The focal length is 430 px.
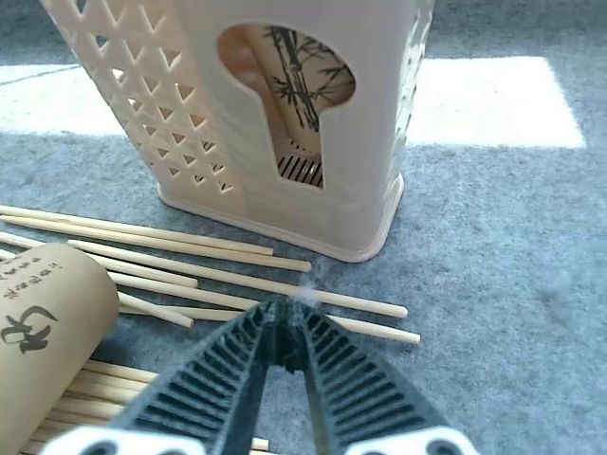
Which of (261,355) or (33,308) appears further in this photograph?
(33,308)

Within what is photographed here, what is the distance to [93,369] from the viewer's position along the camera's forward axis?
204 mm

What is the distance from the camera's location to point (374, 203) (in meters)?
0.197

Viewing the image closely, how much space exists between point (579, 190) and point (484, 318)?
0.346 feet

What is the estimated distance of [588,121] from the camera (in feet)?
0.921

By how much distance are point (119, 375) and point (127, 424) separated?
0.466 feet

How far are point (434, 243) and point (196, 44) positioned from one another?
6.22 inches

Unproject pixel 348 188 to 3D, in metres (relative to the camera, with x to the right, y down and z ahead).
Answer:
(0.014, -0.017, 0.182)

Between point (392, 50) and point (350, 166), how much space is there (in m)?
0.052

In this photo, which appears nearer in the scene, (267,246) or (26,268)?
(26,268)

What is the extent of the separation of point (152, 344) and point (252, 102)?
0.433 ft

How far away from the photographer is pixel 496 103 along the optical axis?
11.57 inches

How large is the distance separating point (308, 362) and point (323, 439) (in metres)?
0.022

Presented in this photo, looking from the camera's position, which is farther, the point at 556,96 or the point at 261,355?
the point at 556,96

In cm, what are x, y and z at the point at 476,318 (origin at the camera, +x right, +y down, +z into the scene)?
(8.0, 4.5, 21.3)

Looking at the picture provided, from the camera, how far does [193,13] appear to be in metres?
0.133

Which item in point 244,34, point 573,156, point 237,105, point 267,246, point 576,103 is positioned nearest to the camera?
point 244,34

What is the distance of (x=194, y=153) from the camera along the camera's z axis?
0.676 ft

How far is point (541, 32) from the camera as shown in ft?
1.096

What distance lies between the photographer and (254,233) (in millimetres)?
247

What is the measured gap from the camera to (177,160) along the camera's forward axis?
0.717 feet

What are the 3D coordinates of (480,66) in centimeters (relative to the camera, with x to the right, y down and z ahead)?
(12.2, -11.8, 31.5)

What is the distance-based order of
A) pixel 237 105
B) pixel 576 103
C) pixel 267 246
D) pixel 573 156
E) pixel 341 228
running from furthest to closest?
pixel 576 103 → pixel 573 156 → pixel 267 246 → pixel 341 228 → pixel 237 105
